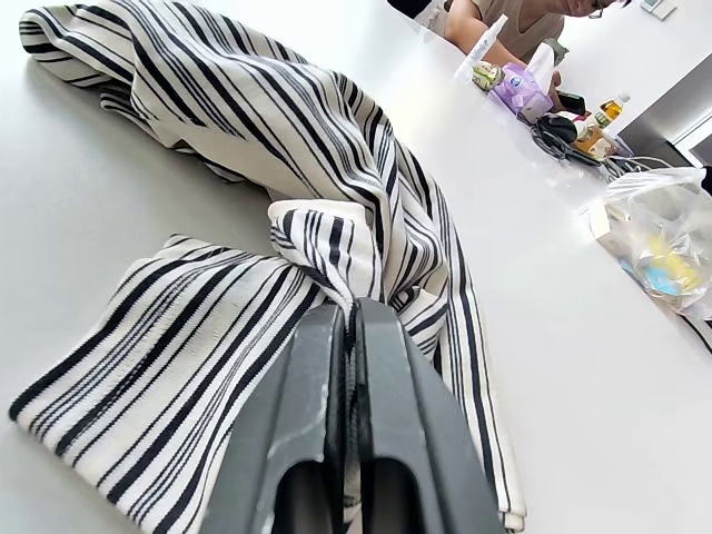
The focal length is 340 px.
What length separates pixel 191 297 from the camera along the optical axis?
119mm

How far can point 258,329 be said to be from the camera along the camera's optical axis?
0.117 m

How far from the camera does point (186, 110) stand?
0.479ft

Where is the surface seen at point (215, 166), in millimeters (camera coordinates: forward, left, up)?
(180, 73, 64)

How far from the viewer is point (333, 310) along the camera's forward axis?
0.090 m

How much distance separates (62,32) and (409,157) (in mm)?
180

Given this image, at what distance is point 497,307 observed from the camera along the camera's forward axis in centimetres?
26.3

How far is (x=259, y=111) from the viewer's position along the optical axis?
14.1cm

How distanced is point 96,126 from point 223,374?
152 millimetres

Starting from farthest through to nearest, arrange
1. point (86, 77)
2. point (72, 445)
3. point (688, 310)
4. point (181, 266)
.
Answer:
1. point (688, 310)
2. point (86, 77)
3. point (181, 266)
4. point (72, 445)

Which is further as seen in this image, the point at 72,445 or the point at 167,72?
the point at 167,72

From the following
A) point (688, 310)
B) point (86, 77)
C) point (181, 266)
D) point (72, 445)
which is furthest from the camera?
point (688, 310)

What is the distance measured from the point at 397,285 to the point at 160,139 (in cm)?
14.2

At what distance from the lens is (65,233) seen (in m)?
0.133

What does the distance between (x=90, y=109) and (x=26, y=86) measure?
0.098 feet

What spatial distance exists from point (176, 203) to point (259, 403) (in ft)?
0.461

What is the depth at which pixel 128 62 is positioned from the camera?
6.04 inches

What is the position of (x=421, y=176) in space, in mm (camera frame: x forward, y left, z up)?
(203, -41, 66)

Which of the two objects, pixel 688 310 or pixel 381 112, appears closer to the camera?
pixel 381 112

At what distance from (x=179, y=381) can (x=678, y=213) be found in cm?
67.0

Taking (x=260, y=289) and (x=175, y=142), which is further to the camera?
(x=175, y=142)

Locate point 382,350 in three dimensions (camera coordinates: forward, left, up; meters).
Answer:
(0.071, -0.006, -0.014)

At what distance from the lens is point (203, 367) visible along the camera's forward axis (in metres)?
0.111
